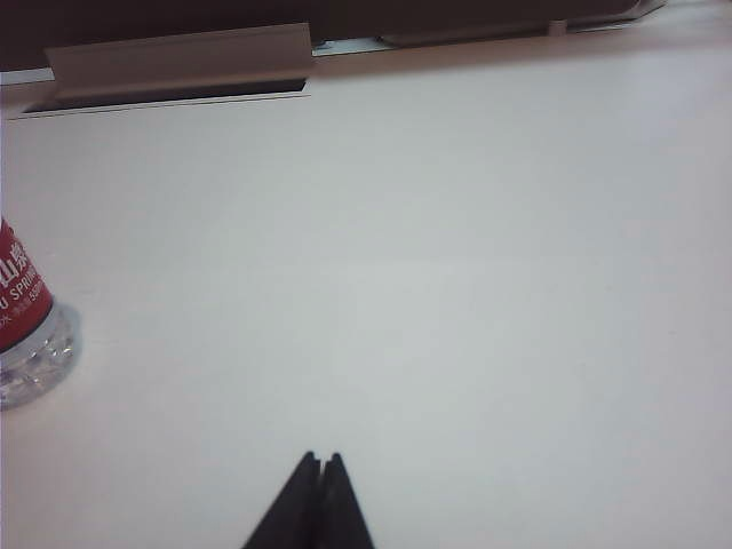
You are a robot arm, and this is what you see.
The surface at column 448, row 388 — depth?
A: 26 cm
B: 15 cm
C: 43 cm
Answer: A
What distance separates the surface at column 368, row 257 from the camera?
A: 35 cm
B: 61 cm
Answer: A
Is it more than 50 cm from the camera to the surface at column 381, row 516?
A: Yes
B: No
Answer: B
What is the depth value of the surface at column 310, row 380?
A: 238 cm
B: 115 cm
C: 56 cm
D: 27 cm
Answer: D
